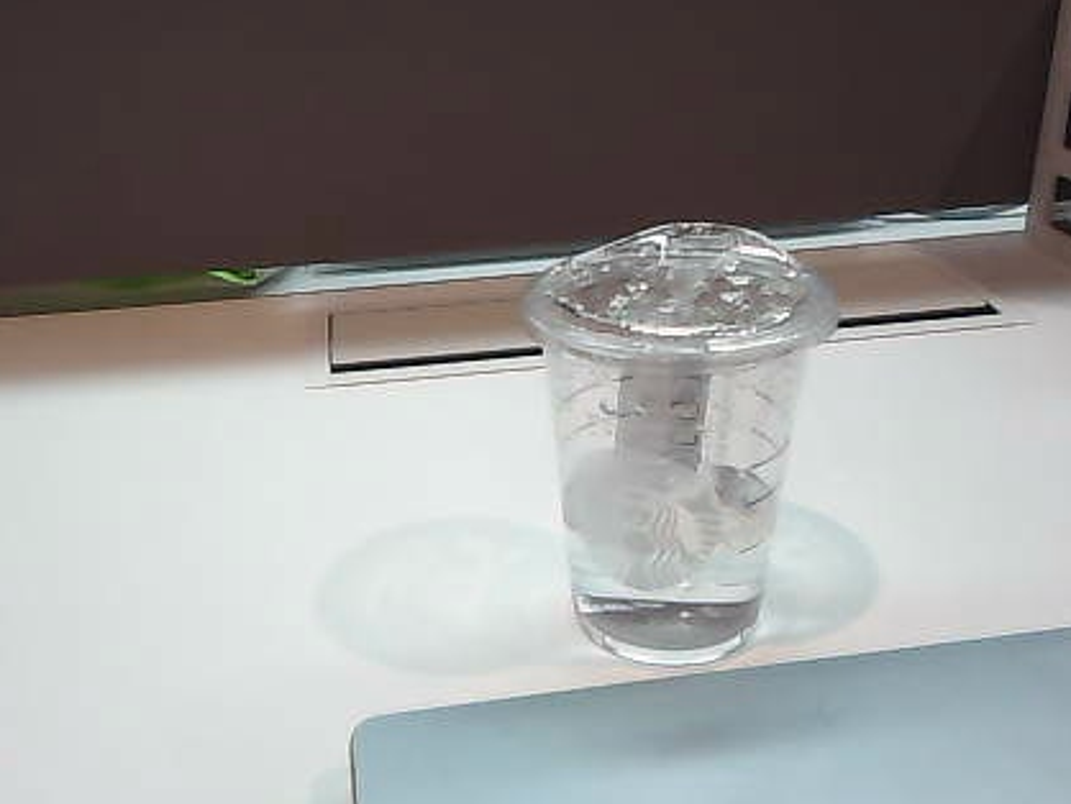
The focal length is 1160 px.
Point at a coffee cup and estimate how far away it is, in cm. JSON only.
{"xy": [677, 446], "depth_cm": 34.1}
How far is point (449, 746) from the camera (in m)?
0.32
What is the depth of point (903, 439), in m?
0.52
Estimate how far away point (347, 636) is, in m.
0.41
